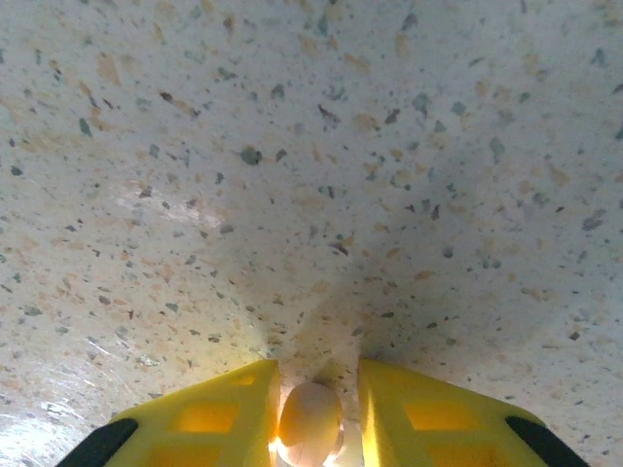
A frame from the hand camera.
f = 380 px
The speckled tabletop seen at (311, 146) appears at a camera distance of 3 inches.
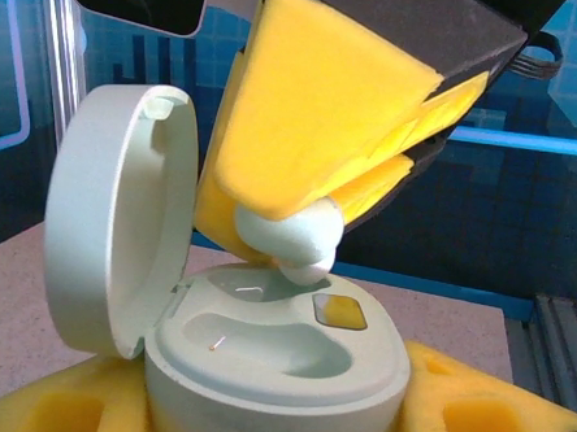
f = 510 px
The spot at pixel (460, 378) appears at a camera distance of 3 inches.
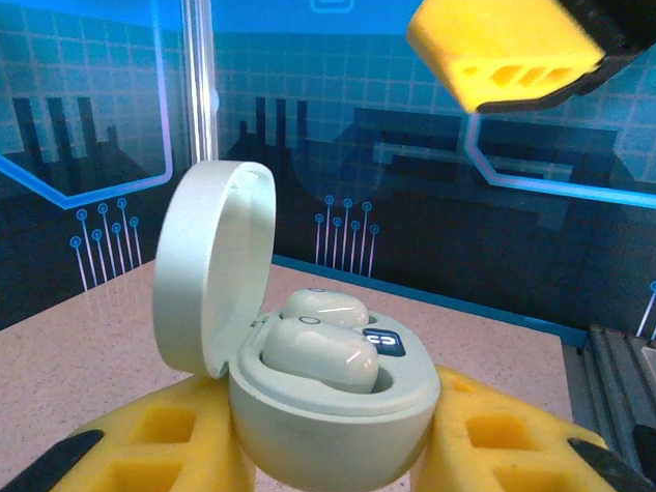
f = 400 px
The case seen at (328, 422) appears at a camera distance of 2 inches.
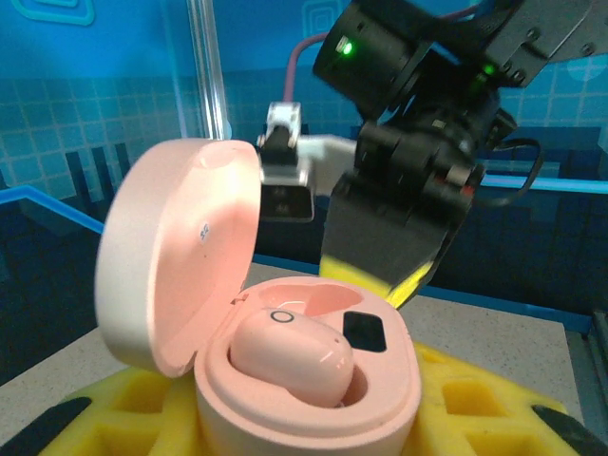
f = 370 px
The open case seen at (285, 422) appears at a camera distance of 2 inches.
